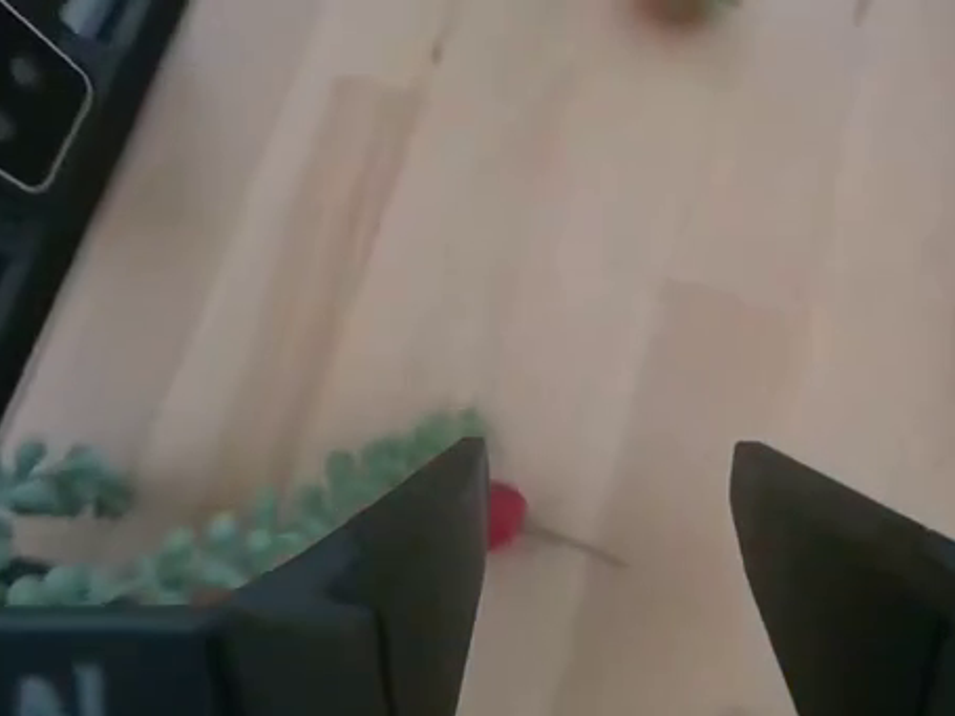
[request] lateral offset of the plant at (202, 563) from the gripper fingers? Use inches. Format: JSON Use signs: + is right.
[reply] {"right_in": -4.1}
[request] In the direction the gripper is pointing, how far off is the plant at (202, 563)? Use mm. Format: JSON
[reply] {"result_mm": 60}
